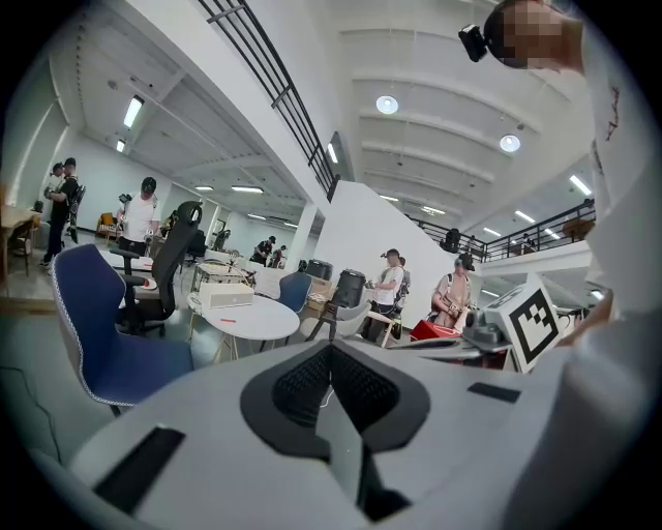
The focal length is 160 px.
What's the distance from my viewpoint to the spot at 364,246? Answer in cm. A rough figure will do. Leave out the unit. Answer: 398
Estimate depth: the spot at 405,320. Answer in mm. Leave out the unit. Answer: 3501
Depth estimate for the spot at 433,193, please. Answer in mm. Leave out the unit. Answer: 5959
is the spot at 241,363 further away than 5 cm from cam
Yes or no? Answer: Yes
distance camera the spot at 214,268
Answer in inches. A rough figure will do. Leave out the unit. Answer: 74
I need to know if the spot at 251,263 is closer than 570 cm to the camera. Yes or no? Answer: Yes
